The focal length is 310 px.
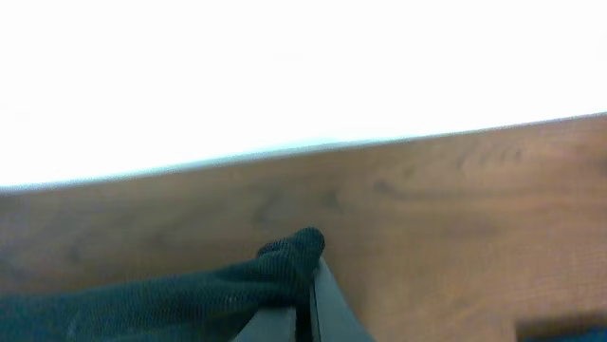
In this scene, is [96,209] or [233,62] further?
[96,209]

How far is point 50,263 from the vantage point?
39.1 centimetres

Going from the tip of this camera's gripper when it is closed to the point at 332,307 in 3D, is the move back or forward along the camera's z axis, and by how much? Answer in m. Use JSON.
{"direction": "back", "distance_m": 0.028}

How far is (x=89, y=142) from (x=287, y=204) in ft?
0.842

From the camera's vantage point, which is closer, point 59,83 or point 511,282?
point 59,83

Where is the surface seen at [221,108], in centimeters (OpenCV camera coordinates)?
(-9.1, -7.0, 35.4)

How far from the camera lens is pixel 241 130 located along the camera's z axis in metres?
0.392

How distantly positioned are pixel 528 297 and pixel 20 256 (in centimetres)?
62.8

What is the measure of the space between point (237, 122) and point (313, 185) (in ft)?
0.446

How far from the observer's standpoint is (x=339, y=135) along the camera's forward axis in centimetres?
42.9

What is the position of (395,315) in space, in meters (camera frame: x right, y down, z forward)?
(0.106, 0.164, 0.344)

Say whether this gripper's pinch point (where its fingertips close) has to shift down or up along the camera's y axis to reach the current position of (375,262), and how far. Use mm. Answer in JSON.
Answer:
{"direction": "down", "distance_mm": 78}

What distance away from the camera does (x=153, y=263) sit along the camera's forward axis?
38.6 centimetres

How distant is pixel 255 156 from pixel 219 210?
0.091 m

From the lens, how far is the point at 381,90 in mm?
365

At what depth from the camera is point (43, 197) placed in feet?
1.445

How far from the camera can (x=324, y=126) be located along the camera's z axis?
40.9 centimetres

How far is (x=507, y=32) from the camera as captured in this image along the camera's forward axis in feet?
1.033

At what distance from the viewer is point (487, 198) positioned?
1.350 ft

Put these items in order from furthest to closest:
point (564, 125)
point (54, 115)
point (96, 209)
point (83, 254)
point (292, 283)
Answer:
point (564, 125), point (96, 209), point (83, 254), point (54, 115), point (292, 283)

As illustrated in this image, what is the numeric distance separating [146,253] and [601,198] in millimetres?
601

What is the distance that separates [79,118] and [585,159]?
0.659m

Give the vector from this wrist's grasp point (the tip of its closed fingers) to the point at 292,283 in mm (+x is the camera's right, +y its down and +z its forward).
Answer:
(-2, -7, -20)

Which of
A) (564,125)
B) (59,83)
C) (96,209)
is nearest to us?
(59,83)

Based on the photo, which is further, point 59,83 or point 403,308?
point 403,308

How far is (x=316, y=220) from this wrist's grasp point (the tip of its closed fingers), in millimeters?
313

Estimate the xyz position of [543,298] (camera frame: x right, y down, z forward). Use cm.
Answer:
(27.6, 14.6, 34.6)
